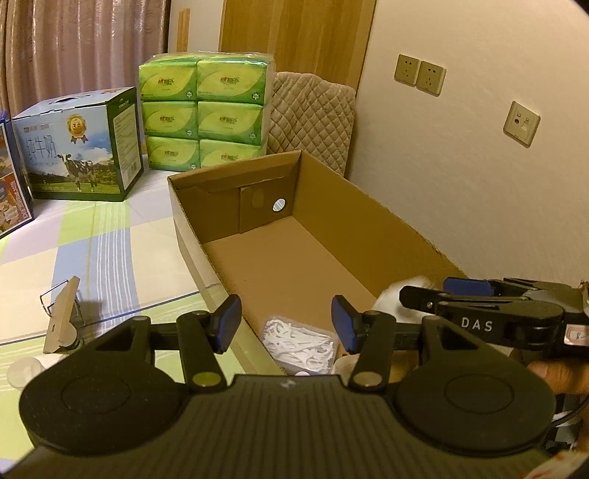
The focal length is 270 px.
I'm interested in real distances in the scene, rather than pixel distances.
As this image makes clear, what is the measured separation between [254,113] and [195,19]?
0.541m

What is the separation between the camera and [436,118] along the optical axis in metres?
0.643

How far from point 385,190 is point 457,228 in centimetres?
28.5

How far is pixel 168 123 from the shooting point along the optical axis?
486mm

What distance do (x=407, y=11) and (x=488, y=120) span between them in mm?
410

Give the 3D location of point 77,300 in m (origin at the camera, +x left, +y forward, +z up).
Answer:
(0.289, 0.289, -0.092)

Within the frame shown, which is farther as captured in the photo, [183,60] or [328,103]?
[328,103]

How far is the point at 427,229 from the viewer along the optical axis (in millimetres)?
775

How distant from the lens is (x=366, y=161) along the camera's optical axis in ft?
3.011

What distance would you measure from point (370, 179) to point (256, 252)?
0.651 meters

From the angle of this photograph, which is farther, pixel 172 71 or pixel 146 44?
pixel 146 44

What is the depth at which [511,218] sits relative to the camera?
0.529 m

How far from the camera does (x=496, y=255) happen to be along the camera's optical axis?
588 millimetres

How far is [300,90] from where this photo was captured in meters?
0.680

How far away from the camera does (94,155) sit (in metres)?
0.386

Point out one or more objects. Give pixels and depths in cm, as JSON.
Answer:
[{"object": "milk carton", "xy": [77, 147], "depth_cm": 37.1}]

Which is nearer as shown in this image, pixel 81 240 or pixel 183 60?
pixel 81 240

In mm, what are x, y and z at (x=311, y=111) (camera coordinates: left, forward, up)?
(-69, 730, 349)
